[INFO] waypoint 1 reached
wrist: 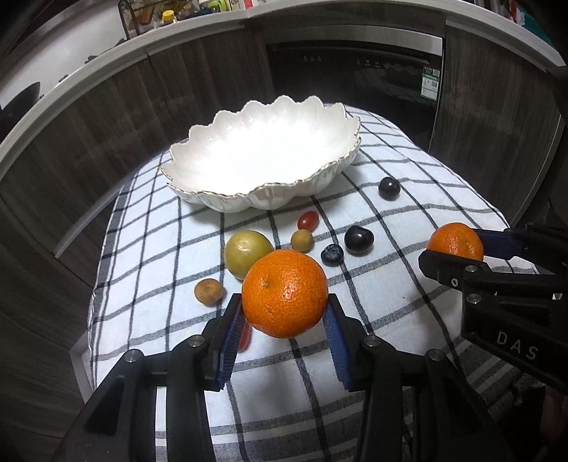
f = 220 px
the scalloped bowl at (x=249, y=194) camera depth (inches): 8.1
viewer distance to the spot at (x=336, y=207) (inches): 10.4
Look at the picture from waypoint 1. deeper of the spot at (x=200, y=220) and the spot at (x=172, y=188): spot at (x=200, y=220)
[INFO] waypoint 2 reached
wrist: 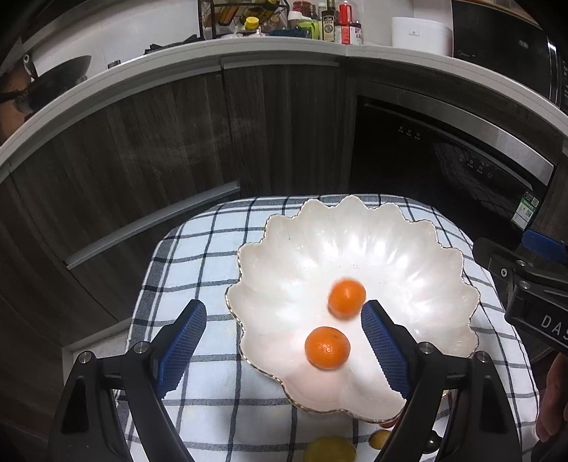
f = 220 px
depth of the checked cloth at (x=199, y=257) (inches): 13.0
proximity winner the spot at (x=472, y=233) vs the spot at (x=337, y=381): spot at (x=337, y=381)
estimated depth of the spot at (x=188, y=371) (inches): 7.8
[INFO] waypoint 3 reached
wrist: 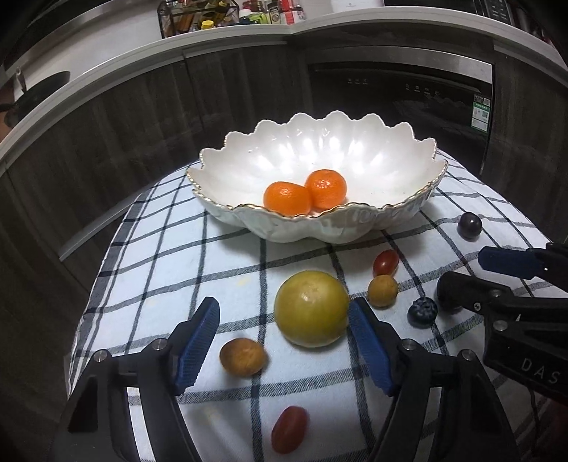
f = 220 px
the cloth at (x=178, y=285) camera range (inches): 7.4
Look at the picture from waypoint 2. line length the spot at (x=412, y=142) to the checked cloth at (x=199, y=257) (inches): 22.9
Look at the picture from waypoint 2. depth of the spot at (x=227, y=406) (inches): 6.8
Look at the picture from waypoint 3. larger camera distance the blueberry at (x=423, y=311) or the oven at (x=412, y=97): oven
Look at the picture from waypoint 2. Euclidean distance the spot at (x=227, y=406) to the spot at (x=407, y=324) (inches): 9.0
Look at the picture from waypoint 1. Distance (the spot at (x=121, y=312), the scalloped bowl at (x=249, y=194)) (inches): 8.4
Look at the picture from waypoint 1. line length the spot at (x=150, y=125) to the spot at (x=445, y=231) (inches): 29.0
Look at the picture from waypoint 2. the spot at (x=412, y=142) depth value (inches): 19.6
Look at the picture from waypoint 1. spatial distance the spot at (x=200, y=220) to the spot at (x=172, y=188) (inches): 2.6
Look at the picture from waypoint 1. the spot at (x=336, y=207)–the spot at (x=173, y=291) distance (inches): 8.4
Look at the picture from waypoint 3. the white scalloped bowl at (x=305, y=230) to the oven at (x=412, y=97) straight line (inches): 21.7
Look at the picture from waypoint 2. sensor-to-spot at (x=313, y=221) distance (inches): 12.4
